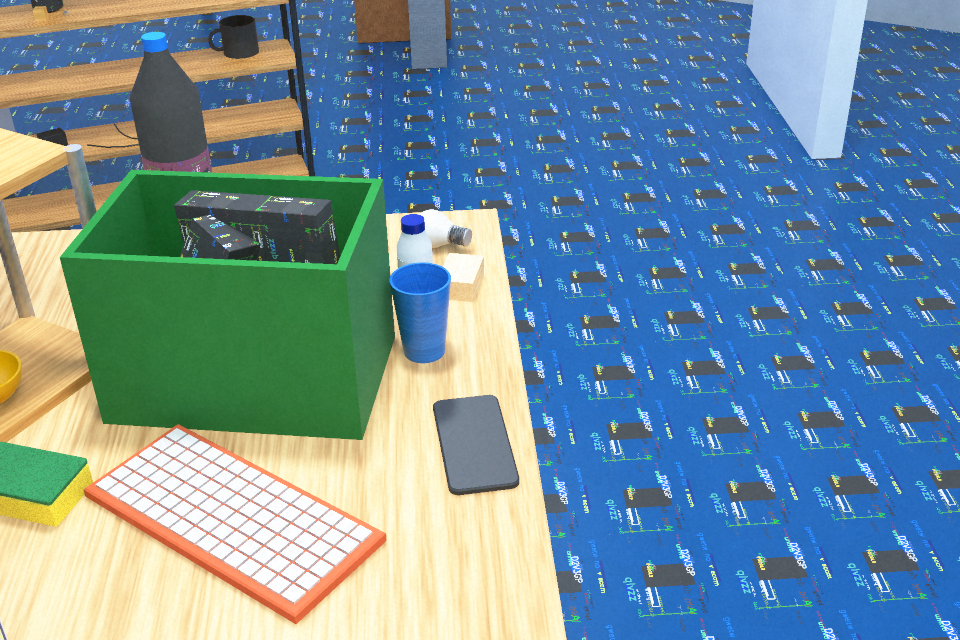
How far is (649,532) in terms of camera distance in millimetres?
1998

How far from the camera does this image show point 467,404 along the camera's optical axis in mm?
1309

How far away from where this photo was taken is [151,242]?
1.389 m

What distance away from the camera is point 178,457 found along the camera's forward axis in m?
1.229

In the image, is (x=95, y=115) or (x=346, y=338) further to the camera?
(x=95, y=115)

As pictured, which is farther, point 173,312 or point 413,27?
point 413,27

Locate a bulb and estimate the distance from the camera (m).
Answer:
(444,230), 1.583 m

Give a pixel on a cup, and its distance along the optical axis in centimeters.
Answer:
(422, 309), 133.6 centimeters

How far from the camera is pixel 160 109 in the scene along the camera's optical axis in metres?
1.466

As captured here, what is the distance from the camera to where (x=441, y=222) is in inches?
62.41

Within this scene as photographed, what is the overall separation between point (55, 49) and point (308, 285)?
3.250m

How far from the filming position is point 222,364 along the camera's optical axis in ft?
4.058

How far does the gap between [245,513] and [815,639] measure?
3.409 feet

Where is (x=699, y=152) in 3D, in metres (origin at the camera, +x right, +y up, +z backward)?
(0.615, 0.469, -3.227)

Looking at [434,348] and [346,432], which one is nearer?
[346,432]

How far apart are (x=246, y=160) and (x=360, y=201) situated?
2017 millimetres

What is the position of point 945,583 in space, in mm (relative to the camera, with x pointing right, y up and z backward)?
(763, -432, -1887)

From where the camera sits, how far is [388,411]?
4.312 feet

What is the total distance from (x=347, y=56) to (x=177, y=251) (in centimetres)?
262.7
